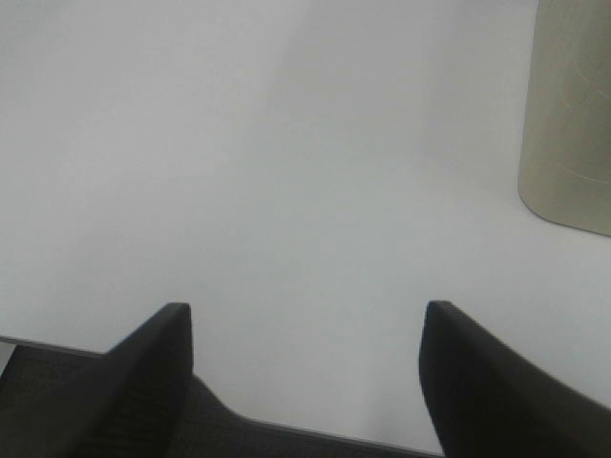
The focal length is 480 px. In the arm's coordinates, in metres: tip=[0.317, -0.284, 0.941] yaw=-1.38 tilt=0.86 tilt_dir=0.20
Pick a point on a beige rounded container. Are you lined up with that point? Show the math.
Beige rounded container: at (572, 114)
Where the gripper would land, going straight down: (303, 420)
Offset right in the picture ≈ 0.170 m
Offset up in the picture ≈ 0.168 m
Picture right, in the arm's axes = (cos(yaw), sin(yaw)) = (cos(-1.38), sin(-1.38)) = (0.190, -0.982)
Picture up, in the arm's axes = (-sin(yaw), cos(yaw)) = (0.982, 0.190)
Move = offset right × picture right + offset up × picture up = 0.170 × (0.190, -0.982) + 0.168 × (0.982, 0.190) = (0.197, -0.135) m
Goal = tip + move = (0.317, -0.284) + (0.197, -0.135) = (0.514, -0.419) m
Distance to move = √(0.197² + (-0.135)²) = 0.239 m
Lined up (within 0.02 m)? 0.239 ≥ 0.02, so no
